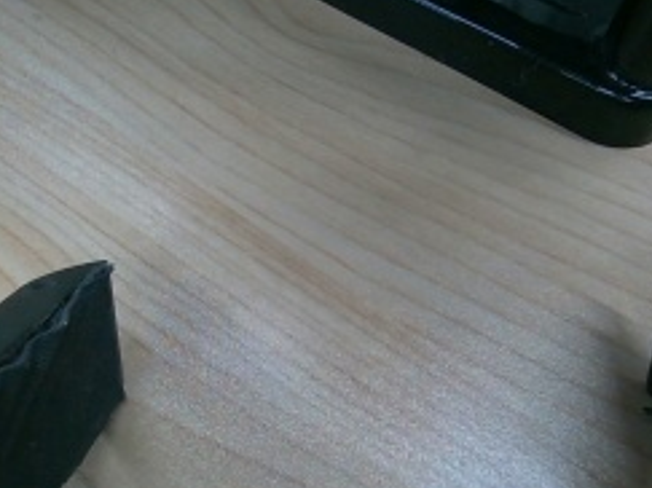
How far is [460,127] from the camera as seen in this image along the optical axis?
123 millimetres

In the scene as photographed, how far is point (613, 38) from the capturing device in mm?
111

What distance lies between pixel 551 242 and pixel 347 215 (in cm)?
3.9

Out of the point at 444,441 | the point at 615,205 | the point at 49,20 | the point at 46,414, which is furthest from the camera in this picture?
the point at 49,20

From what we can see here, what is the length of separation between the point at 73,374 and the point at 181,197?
0.165ft

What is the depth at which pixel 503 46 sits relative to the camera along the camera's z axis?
0.392 feet

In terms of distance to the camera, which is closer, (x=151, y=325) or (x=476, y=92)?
(x=151, y=325)

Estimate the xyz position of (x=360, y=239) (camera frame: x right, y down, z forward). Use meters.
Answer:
(0.007, -0.001, 0.111)

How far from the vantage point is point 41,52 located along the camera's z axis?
136 millimetres

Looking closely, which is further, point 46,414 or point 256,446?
point 256,446

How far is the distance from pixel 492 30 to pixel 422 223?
44 mm

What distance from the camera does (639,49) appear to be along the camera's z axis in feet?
0.352

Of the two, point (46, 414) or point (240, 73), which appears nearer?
point (46, 414)

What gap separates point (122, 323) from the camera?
0.342 ft

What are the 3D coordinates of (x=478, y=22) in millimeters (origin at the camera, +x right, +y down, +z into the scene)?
(32, -46, 121)

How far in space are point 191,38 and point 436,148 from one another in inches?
2.49

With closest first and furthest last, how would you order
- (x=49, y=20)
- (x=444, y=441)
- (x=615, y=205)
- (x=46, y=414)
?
(x=46, y=414) < (x=444, y=441) < (x=615, y=205) < (x=49, y=20)

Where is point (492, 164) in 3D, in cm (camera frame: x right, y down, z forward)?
(3.4, -1.6, 11.9)

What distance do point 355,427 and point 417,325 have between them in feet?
0.068

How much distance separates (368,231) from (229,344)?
1.32 inches

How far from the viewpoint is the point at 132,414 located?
9.6cm

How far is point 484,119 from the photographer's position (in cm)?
12.4

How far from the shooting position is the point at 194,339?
0.336 ft
